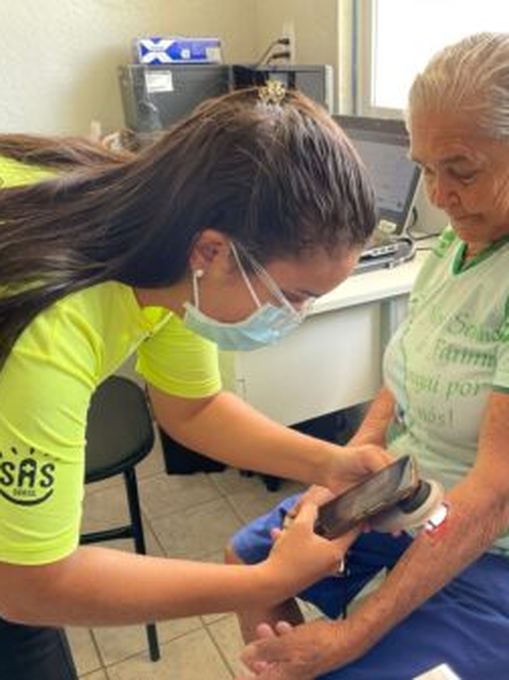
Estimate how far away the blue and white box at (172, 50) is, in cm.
227.0
